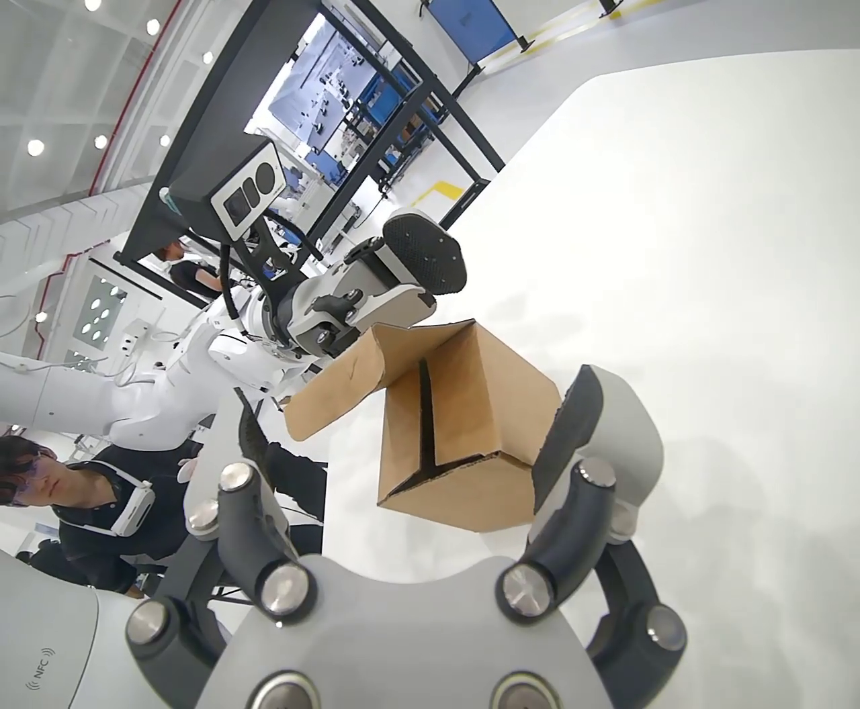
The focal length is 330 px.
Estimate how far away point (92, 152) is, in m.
4.686
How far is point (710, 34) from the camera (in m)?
1.085
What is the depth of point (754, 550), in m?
0.115
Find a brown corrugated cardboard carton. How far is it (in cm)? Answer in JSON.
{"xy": [470, 412], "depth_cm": 15.4}
